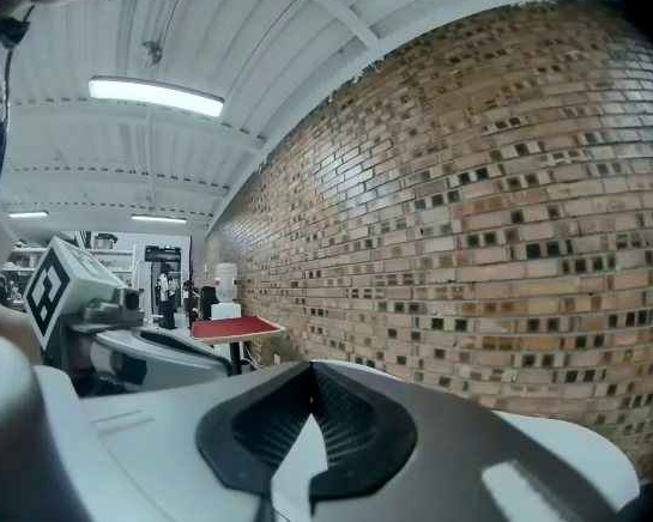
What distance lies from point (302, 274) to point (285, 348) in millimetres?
653

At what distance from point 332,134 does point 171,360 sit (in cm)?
136.9

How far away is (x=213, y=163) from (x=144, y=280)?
13.055ft

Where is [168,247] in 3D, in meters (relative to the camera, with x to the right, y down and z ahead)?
(-4.125, -0.434, 3.759)

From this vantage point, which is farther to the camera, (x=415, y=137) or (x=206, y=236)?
(x=206, y=236)

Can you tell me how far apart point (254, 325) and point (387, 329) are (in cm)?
94.5

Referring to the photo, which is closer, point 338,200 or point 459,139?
point 459,139

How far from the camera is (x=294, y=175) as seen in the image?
1375mm

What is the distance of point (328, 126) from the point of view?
43.97 inches

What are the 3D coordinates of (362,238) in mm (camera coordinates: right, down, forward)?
(180, -112, 901)

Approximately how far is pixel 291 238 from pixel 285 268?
0.779 feet

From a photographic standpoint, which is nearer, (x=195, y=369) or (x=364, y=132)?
(x=195, y=369)

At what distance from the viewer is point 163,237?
3680 mm

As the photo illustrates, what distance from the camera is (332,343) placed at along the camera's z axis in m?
0.99

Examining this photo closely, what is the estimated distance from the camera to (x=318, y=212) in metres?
1.15

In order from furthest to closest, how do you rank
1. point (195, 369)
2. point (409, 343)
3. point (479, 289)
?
point (409, 343) → point (479, 289) → point (195, 369)

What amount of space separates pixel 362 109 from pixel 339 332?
1.32m

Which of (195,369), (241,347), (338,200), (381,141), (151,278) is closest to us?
(195,369)

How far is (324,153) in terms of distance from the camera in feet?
3.73

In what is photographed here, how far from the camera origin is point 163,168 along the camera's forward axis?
207.3 centimetres

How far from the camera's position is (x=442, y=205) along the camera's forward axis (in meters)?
0.64

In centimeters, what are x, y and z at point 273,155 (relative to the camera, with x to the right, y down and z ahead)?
(-52.0, -109.4, 167.3)

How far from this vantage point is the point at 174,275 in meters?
3.85
